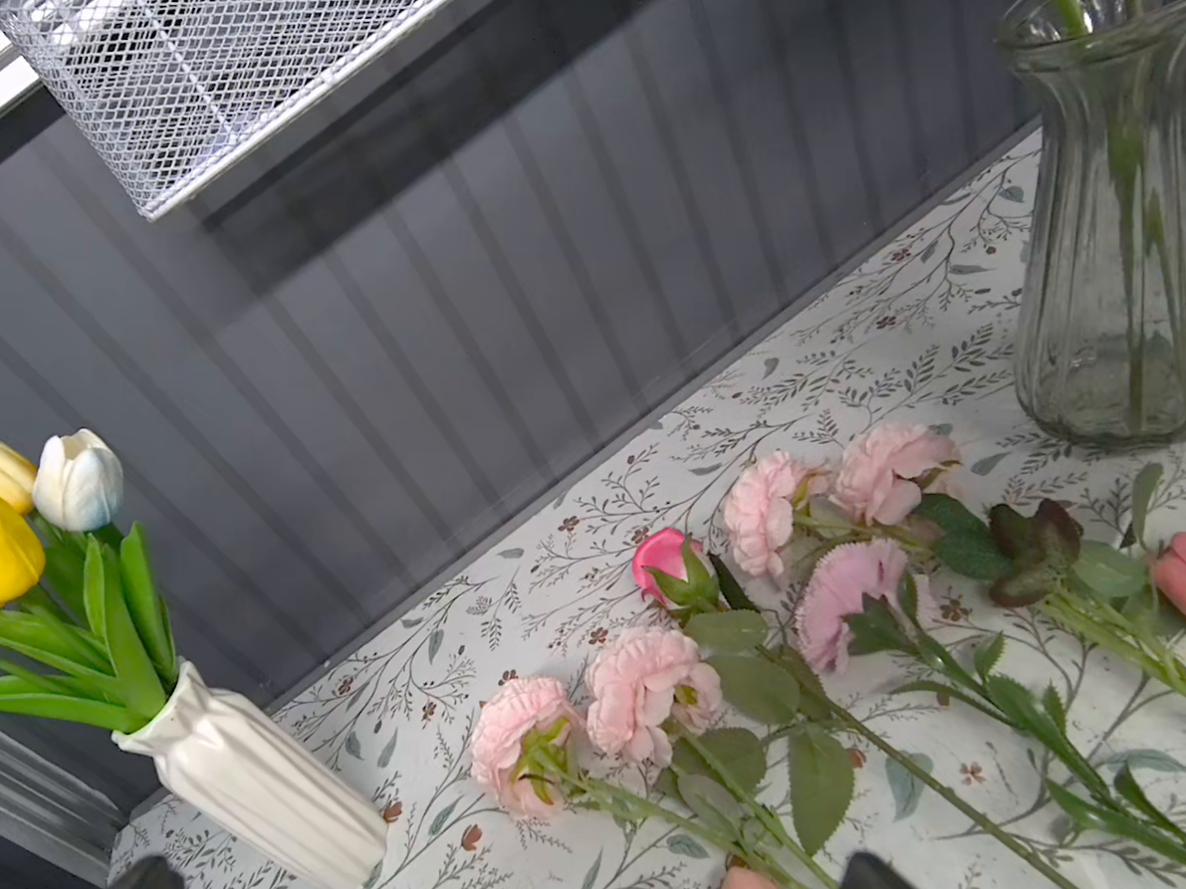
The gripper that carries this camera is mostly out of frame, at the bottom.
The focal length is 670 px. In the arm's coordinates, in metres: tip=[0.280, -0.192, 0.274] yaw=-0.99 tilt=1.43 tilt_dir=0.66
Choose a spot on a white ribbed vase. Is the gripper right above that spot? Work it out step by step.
White ribbed vase: at (234, 763)
Going straight down, the gripper lands: below the picture
Offset right in the picture ≈ -0.244 m
Offset up in the picture ≈ 0.175 m
Picture right, in the arm's axes = (cos(yaw), sin(yaw)) = (cos(-0.99), sin(-0.99)) = (0.549, -0.836)
Picture up, in the arm's axes = (-sin(yaw), cos(yaw)) = (0.836, 0.549)
Move = offset right × picture right + offset up × picture up = -0.244 × (0.549, -0.836) + 0.175 × (0.836, 0.549) = (0.012, 0.300) m
Goal = tip + move = (0.280, -0.192) + (0.012, 0.300) = (0.292, 0.108) m
Length of the move = √(0.012² + 0.300²) = 0.300 m
Lined up (within 0.02 m)? 0.300 ≥ 0.02, so no
